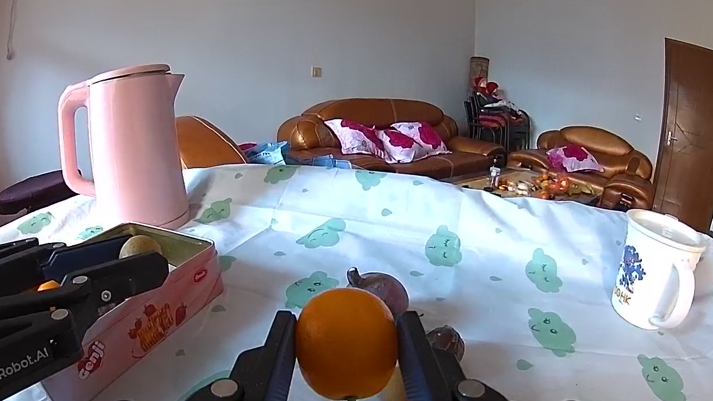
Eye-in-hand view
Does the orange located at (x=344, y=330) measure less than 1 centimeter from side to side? no
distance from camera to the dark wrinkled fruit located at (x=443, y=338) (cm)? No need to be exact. 21 centimeters
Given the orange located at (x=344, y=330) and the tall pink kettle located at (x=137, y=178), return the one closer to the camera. the orange
